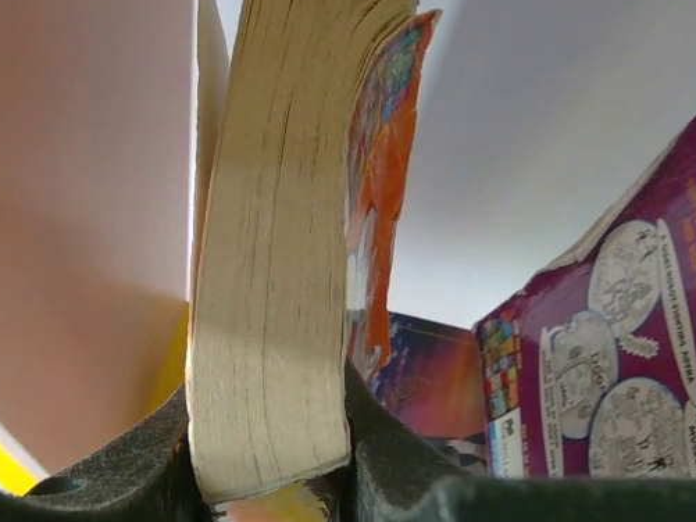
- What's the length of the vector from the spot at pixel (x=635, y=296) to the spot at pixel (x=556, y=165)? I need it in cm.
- Best guess: 25.6 cm.
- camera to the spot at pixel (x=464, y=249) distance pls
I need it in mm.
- The spot at pixel (x=464, y=249) sits about 565 mm away.
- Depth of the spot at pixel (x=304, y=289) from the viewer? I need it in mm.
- 101 mm, roughly.
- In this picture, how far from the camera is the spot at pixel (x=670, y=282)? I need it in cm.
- Depth: 20.3 cm.
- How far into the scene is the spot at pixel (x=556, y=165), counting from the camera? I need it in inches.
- About 17.9 in from the camera.
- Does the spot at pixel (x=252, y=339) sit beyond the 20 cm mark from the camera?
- No
